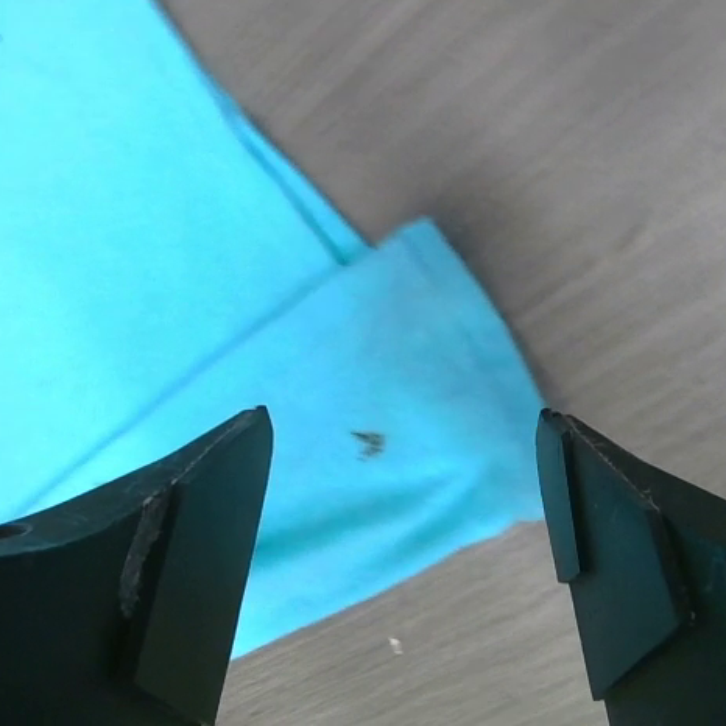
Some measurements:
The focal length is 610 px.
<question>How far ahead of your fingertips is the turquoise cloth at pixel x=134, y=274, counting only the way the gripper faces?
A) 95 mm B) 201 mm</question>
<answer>A) 95 mm</answer>
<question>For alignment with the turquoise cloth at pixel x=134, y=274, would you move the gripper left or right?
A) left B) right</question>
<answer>A) left</answer>
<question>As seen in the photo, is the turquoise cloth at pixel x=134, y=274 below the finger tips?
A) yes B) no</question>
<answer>B) no</answer>
